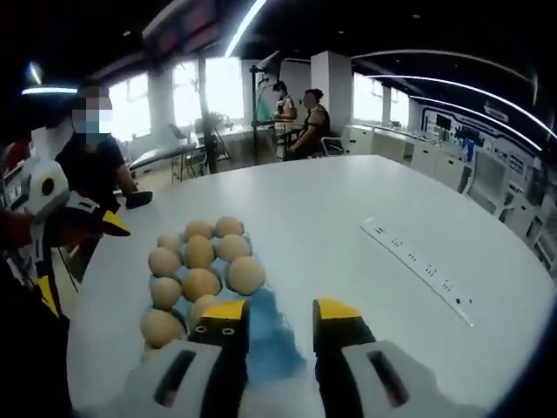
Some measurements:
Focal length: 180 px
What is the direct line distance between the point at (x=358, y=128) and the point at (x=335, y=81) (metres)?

around 1.51m

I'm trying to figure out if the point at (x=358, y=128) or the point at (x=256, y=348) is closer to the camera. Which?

the point at (x=256, y=348)

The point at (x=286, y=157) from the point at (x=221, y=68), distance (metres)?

around 3.22m

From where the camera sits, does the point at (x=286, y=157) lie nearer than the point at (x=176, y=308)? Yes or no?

no

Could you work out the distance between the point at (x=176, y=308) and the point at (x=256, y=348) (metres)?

around 0.09m

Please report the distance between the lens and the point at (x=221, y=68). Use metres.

around 3.04m

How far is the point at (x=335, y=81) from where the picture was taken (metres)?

around 3.14m

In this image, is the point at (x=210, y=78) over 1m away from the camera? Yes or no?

yes

